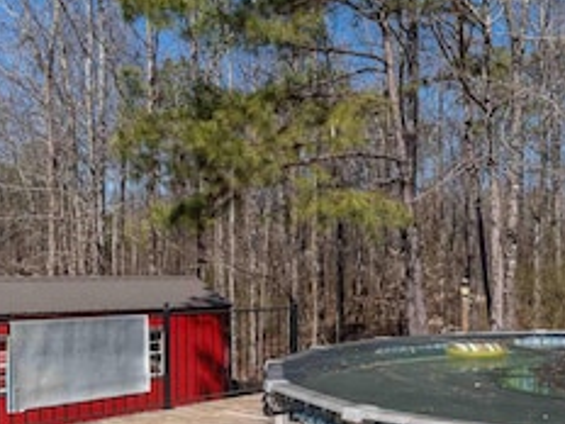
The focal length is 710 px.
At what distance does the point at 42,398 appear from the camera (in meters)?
6.64

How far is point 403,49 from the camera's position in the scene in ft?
35.2

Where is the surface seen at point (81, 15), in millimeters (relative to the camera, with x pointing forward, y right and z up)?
(15857, -3715, 3809)

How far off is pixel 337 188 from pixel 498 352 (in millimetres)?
3362

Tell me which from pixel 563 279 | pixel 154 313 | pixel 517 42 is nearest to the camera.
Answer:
pixel 154 313

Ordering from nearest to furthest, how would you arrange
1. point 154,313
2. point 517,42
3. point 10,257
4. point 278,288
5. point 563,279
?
point 154,313 < point 517,42 < point 563,279 < point 278,288 < point 10,257

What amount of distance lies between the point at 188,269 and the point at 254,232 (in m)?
1.65

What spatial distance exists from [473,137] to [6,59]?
1034 centimetres

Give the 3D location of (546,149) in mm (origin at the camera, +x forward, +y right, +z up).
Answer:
(15049, 5849, 1400)

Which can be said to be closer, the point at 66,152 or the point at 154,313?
the point at 154,313

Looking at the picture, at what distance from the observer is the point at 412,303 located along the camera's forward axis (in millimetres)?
10147

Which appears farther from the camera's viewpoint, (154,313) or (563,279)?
(563,279)

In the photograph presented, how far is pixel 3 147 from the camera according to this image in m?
18.6

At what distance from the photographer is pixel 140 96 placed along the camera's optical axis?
1283cm

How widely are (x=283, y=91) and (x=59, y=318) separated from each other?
4421 mm

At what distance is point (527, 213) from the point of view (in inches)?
668

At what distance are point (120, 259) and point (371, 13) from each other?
306 inches

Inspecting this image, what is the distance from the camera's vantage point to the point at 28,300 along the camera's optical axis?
6.79 metres

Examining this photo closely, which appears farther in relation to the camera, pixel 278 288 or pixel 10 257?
pixel 10 257

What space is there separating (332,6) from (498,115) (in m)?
2.96

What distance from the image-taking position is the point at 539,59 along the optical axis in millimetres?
11581

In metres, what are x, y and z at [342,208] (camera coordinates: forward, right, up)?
(9.26, 0.82, 0.03)

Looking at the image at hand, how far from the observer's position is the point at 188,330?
290 inches
